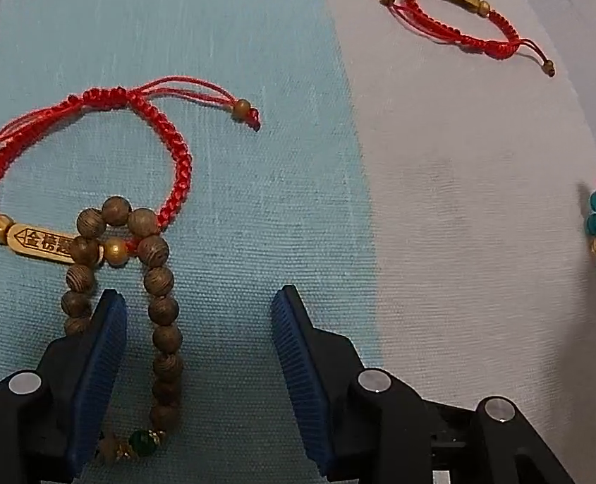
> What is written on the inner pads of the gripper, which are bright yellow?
The pads are blue, not yellow, and no writing is visible on them.
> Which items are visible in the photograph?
Bracelets, fabric, and gripper jaws.
> how far the spot at 22,327 from the point near 40,242
(Unit: centimeters) Number only.
2.6
> Which is farther out, the spot at 539,246 or the spot at 135,167?
spot at 539,246
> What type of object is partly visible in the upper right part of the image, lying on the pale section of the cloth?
Bracelet
